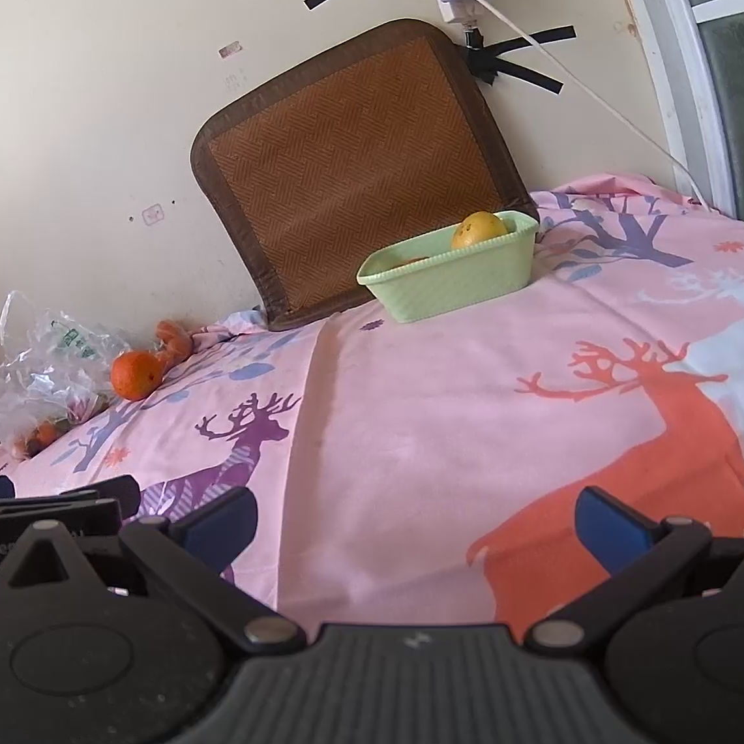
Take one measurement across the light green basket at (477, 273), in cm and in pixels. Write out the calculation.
True span ≈ 14.9 cm
Edges: (372, 291), (534, 243)
Span in the image = sqrt((534 - 372)^2 + (291 - 243)^2) = 169 px
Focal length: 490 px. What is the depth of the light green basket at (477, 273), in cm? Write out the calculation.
Depth = focal length * true span / span in the image = 490 * 14.9 / 169 = 43.2 cm
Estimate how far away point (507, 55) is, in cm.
54.2
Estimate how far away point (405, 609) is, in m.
0.183
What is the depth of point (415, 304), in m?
0.432
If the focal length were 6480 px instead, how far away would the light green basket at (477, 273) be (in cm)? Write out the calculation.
Depth = focal length * true span / span in the image = 6480 * 14.9 / 169 = 571.3 cm
